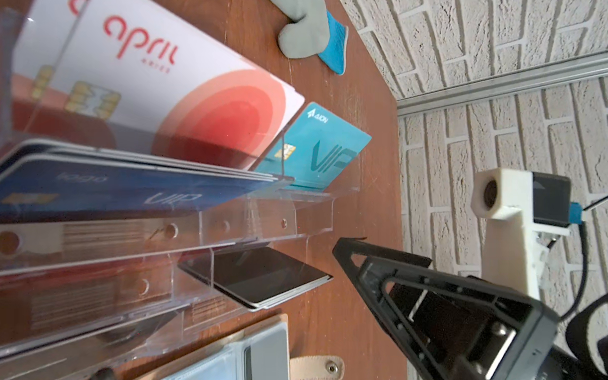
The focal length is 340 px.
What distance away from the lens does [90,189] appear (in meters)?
0.087

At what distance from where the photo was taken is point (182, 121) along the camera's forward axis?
4.10 inches

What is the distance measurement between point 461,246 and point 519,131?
260mm

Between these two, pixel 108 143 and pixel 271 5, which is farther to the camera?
pixel 271 5

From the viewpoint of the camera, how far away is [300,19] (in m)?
0.372

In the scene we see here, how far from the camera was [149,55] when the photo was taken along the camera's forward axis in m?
0.081

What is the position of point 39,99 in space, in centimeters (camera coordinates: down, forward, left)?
(-1.9, 7.2, 6.0)

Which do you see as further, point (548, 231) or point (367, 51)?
point (367, 51)

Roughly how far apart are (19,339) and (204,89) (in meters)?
0.107

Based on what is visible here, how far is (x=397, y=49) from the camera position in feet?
2.194

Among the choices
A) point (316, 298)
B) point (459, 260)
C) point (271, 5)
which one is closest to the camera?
point (271, 5)

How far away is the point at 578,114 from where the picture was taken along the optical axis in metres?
0.700

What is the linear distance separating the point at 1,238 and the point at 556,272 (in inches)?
31.95

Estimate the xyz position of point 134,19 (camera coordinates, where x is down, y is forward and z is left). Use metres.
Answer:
(-0.036, 0.073, 0.038)

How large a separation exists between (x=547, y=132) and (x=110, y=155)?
2.783 ft

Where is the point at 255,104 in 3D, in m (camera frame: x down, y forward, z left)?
(-0.029, 0.121, 0.018)

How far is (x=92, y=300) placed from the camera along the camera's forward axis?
0.138 meters

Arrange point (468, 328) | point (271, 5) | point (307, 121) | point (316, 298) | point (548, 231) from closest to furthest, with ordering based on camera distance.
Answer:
1. point (307, 121)
2. point (468, 328)
3. point (548, 231)
4. point (271, 5)
5. point (316, 298)

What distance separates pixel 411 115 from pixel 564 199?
67.3 centimetres

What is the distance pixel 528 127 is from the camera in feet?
2.416

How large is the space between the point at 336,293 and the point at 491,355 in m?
0.266

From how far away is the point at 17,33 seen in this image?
0.062 m

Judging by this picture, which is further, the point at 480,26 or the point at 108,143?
the point at 480,26
